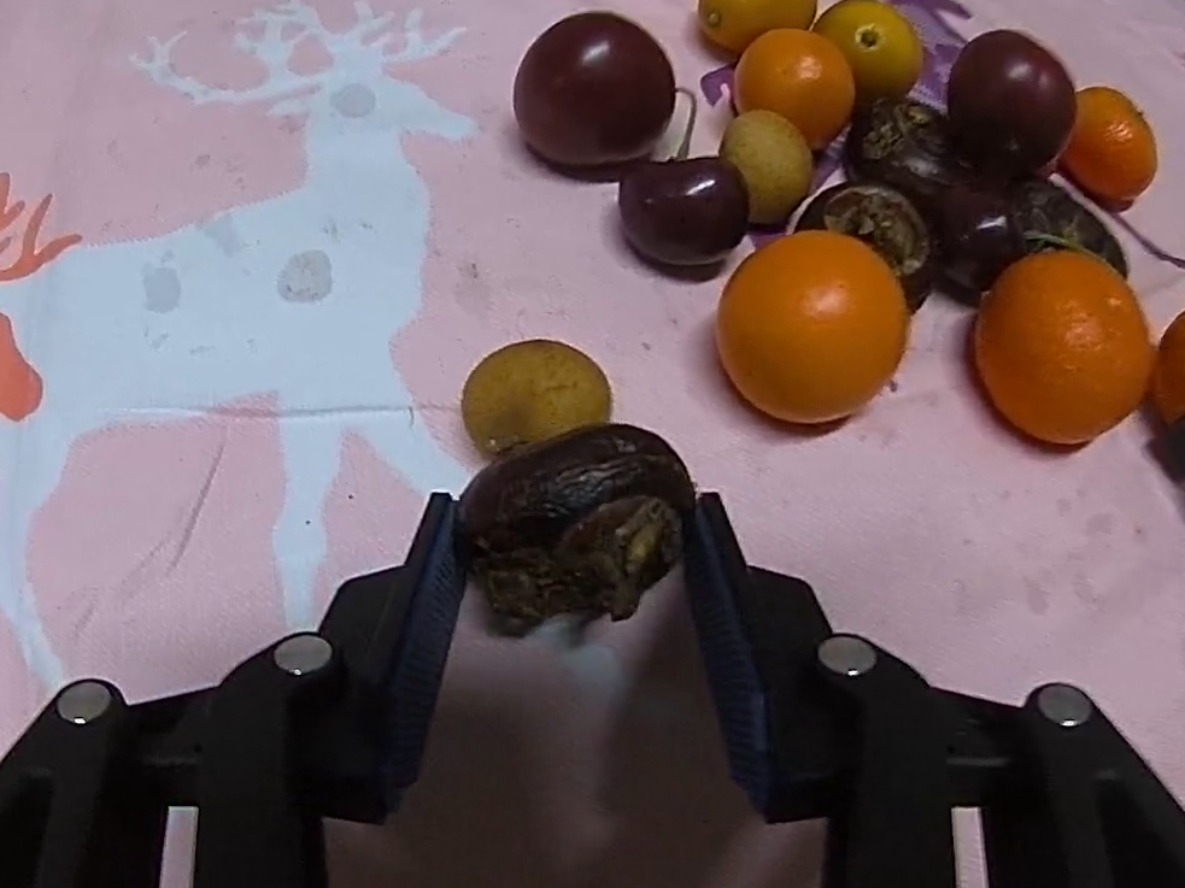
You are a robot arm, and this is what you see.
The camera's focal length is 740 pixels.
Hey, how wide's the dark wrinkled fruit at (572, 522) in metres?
~0.035 m.
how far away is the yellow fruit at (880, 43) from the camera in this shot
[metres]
~0.192 m.
